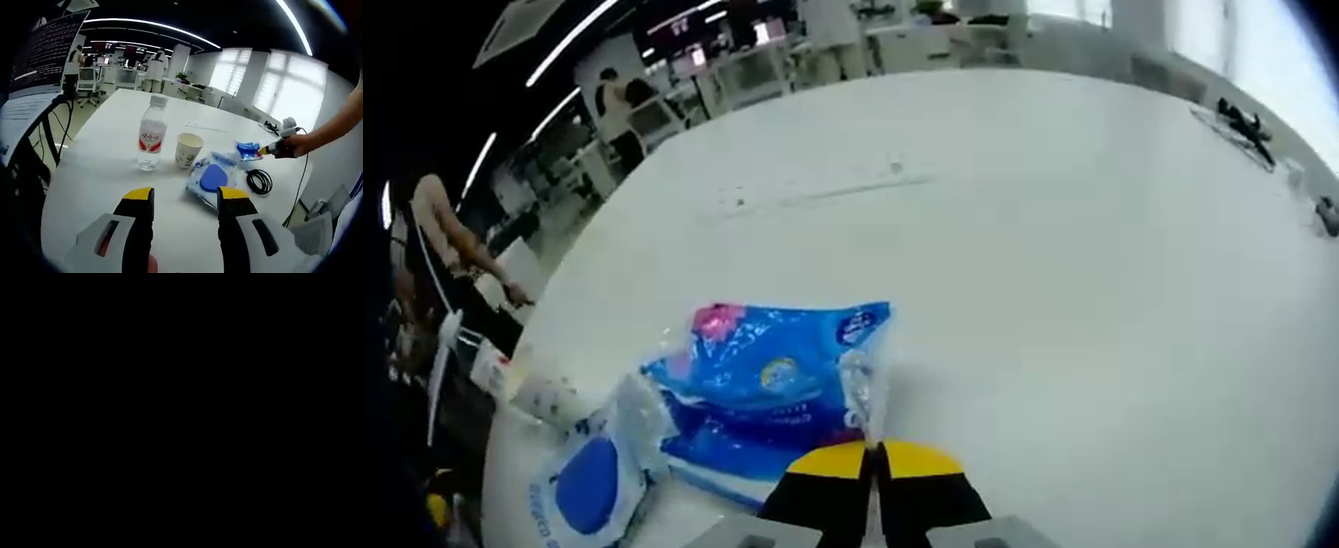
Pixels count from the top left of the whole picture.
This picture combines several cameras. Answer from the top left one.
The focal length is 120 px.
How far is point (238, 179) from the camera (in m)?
0.348
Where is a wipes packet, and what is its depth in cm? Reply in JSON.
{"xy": [212, 177], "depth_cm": 30.9}
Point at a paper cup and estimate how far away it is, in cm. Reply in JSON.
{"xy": [188, 151], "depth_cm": 28.5}
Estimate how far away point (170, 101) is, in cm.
95.0
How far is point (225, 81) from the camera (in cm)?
383.1
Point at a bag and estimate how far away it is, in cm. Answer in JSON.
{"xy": [248, 150], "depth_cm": 41.8}
